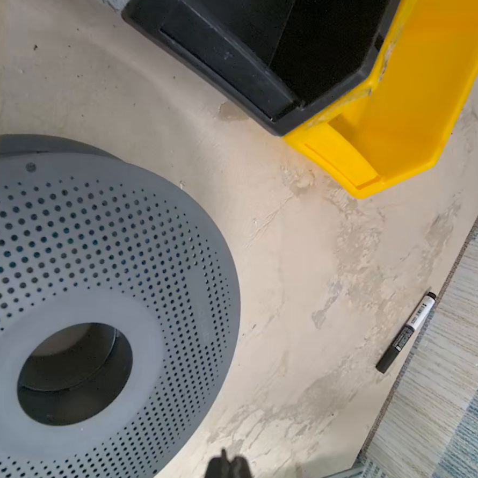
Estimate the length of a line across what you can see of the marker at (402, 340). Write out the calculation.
Real span ~ 14.7 cm
Opposite edges: (380, 372), (434, 295)
Apparent span = sqrt((434 - 380)**2 + (372 - 295)**2) = 94 px
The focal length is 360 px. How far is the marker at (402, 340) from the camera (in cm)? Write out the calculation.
Distance from the camera = focal length * real span / apparent span = 360 * 14.7 / 94 = 56.3 cm
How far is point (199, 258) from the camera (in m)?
0.20
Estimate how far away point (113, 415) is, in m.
0.20
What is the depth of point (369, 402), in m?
0.60
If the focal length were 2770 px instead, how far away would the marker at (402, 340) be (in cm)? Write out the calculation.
Distance from the camera = focal length * real span / apparent span = 2770 * 14.7 / 94 = 433.2 cm
